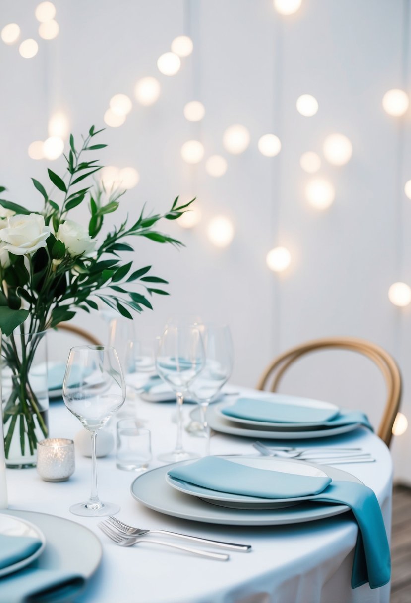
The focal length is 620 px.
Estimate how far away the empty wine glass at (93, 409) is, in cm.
82.2
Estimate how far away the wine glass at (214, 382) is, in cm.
107.2
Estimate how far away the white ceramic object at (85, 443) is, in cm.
108.5
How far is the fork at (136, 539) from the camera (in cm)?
72.3
